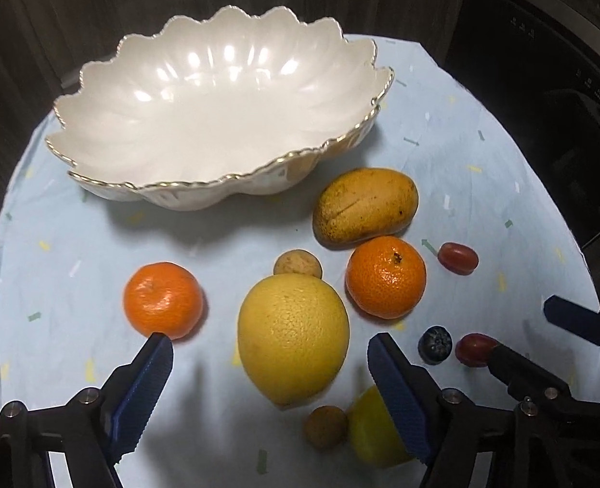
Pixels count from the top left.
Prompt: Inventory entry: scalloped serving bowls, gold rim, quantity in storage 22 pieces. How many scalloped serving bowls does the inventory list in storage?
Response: The inventory lists 22 pieces in storage.

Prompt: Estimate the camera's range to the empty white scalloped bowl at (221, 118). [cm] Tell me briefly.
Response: Looks like 24.7 cm.

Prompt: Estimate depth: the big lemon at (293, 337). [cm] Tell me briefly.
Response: About 11.7 cm from the camera.

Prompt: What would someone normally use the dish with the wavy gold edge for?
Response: Serving or displaying food

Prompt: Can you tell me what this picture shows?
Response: A black gripper is over a table with a pale blue cloth, where assorted fruits lie in front of an empty white scalloped bowl with a gold rim.

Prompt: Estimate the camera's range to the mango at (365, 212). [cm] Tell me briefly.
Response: About 17.7 cm.

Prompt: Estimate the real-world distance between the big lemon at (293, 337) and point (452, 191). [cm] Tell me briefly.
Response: Looks like 18.7 cm.

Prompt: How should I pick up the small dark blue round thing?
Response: Pinch it very gently, because it looks small and soft enough to squash.

